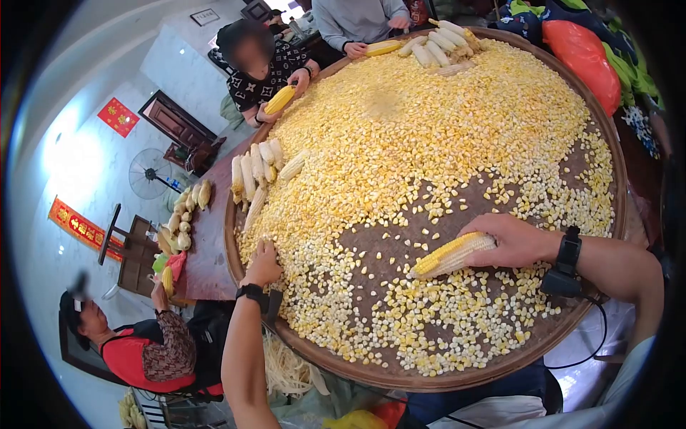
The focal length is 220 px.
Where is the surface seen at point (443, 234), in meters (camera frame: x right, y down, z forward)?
(0.183, 0.046, 0.378)

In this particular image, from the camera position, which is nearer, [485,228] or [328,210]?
[485,228]

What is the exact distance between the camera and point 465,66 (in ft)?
1.582

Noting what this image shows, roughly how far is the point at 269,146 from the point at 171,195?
9.438 feet

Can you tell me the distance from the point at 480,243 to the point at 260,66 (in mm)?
1140

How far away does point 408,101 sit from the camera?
0.520 meters

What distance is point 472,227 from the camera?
30.3 centimetres

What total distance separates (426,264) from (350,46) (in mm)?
919

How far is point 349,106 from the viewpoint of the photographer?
61.9 cm

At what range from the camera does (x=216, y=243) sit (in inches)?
32.05

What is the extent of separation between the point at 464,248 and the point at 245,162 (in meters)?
0.736

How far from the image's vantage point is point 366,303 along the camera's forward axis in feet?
1.304

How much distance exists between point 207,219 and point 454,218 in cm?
109.3

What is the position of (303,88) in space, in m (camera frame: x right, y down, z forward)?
(-0.163, -0.476, 0.758)

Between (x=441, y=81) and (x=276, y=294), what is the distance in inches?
27.60

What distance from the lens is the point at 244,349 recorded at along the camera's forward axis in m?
0.265

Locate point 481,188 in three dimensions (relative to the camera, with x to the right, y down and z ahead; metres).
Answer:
(0.268, -0.042, 0.370)

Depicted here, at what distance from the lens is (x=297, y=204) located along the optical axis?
0.570 metres

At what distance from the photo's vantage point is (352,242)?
1.541ft
